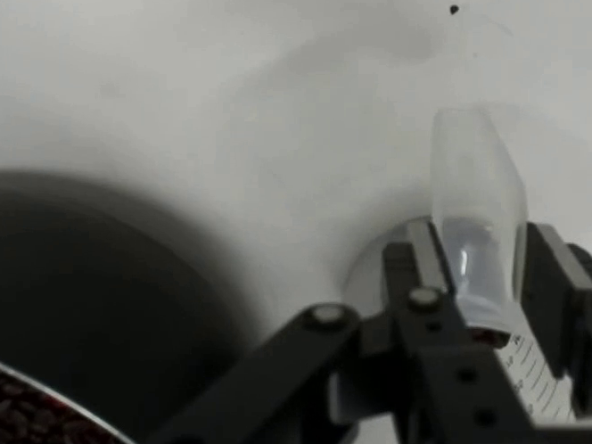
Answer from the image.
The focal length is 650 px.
What's the camera depth reading for the spot at pixel (293,107)? Give it in cm. Leave out the unit.
Answer: 24.2
Guess how far the spot at pixel (444,309) is from the lens. Give it in cm. Leave out the unit.
Answer: 12.3
Please tell me the depth of the spot at pixel (589,214) as seen from the camera. Give it in cm. Leave out the unit.
Answer: 24.5
What's the range from the camera to the spot at pixel (376,415)? Give it in cm. Leave out the unit.
Answer: 12.2
Please tell me the depth of the spot at pixel (406,119) as seen from the camera. Give it in cm. Leave out the unit.
Answer: 23.8
how far away is the spot at pixel (161,333) from the camera in this shot
Give it in cm. Leave out the unit.
Answer: 21.9
From the camera, how far is the spot at pixel (279,149)? Give it in cm. Leave out the unit.
Answer: 25.2
